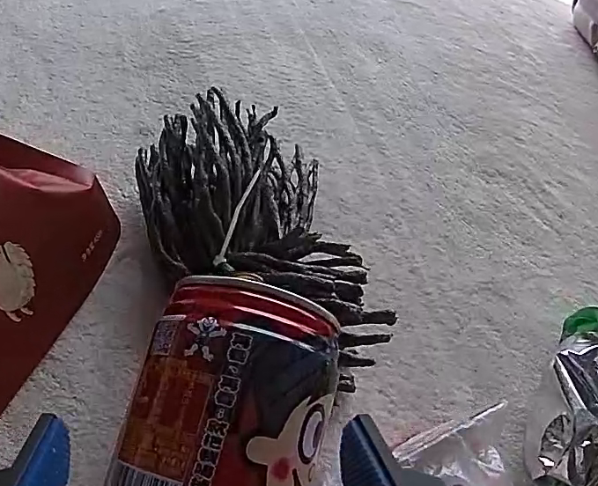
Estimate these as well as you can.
Along the viewing direction, how far away is pixel (x=542, y=234)? Answer: Approximately 12.8 in.
Along the viewing direction, how far away is pixel (x=554, y=405)? Answer: Approximately 7.8 in.
Along the viewing direction, how far away is pixel (x=490, y=423)? Answer: Approximately 6.6 in.
Along the viewing direction, how far away is pixel (x=335, y=377)? Answer: Approximately 6.5 in.
Along the viewing direction, how far away is pixel (x=16, y=67)? Answer: Approximately 12.7 in.
Along the viewing direction, how far away is pixel (x=144, y=279)? Answer: Approximately 9.5 in.
